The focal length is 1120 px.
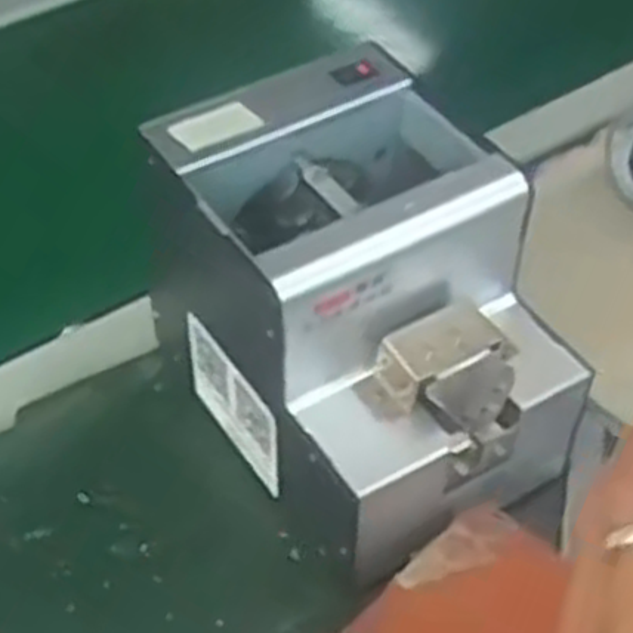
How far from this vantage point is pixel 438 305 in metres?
0.490

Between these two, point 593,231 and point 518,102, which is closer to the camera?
point 593,231

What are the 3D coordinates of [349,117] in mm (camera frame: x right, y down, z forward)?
(15, -90, 520)

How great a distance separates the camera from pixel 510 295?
514 mm

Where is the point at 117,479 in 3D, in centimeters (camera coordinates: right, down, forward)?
(-9.6, 7.9, 53.9)

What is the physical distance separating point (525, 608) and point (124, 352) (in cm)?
25.9

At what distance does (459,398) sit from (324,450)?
0.198 feet

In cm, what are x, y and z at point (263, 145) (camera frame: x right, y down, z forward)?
(-2.3, -7.4, 49.8)

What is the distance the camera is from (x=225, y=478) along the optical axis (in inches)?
21.11

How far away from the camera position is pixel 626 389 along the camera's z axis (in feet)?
1.979

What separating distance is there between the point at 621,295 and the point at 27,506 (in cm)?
34.5

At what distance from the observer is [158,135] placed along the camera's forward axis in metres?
0.492

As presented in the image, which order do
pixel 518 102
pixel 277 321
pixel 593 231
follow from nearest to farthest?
pixel 277 321 < pixel 593 231 < pixel 518 102

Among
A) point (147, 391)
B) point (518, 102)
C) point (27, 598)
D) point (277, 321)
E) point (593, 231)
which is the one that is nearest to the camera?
point (277, 321)

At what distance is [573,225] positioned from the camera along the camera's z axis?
66.7cm

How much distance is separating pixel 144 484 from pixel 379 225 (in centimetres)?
17.8

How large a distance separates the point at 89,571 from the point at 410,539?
14.8cm

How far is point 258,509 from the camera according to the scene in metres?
0.526

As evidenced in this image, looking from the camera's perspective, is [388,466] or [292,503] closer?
[388,466]

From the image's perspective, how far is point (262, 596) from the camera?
1.650 feet

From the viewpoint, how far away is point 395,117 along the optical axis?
1.719ft

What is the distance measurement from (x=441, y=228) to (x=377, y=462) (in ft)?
0.326
